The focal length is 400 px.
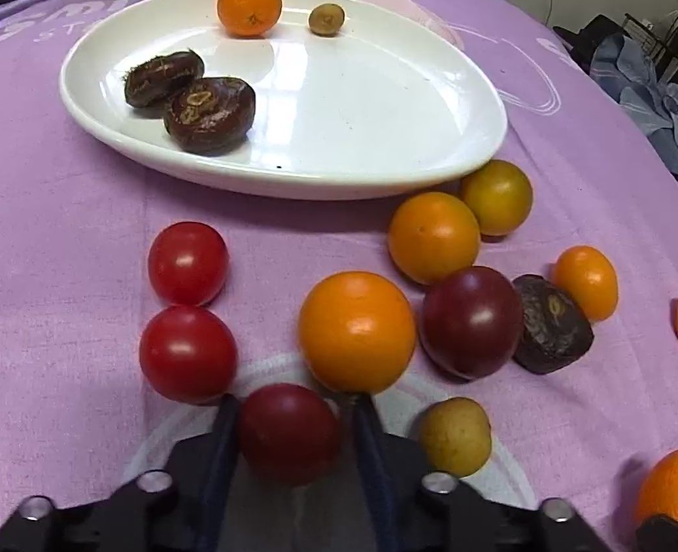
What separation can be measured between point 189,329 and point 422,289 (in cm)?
9.6

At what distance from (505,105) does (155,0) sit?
27.0 cm

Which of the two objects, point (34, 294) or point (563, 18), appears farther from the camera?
point (563, 18)

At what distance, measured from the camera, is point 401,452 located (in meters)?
0.090

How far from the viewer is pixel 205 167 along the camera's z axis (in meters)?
0.126

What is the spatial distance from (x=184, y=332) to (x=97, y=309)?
49mm

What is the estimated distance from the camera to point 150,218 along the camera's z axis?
6.00 inches

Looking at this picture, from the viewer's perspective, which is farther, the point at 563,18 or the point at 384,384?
the point at 563,18

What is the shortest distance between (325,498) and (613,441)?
140 mm

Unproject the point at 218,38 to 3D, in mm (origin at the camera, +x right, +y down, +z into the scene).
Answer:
(-80, -171, 242)

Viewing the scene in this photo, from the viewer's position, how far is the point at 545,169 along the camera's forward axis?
242 millimetres

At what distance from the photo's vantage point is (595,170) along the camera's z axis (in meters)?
0.263

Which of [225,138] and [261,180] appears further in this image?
[225,138]

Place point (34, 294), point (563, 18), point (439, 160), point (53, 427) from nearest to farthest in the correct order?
point (53, 427) → point (34, 294) → point (439, 160) → point (563, 18)

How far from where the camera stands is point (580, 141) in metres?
0.281

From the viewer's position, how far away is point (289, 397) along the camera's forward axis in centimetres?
10.4

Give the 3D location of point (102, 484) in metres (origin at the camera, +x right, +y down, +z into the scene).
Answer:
(-0.072, 0.064, 0.096)

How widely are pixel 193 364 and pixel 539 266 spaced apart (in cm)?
17.3

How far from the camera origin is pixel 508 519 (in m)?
0.071

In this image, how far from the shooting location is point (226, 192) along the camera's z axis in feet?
0.551

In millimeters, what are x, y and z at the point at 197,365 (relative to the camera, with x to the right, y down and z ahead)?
(-39, 24, 104)

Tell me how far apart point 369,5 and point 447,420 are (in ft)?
1.016

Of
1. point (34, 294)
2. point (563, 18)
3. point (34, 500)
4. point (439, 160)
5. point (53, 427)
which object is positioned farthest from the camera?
point (563, 18)
